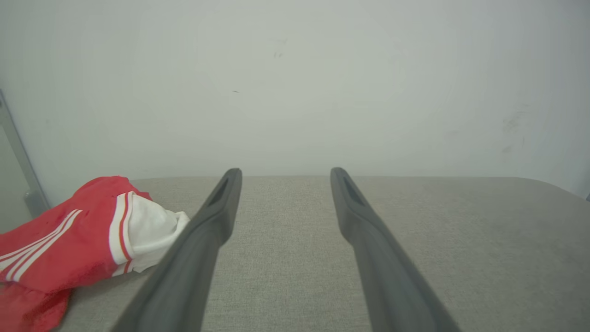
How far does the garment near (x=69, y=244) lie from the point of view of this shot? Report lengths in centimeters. 22.3
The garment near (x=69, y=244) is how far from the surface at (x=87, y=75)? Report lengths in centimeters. 50.7
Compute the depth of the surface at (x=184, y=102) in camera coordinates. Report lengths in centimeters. 57.4
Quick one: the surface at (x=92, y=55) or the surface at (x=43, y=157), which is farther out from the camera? surface at (x=43, y=157)
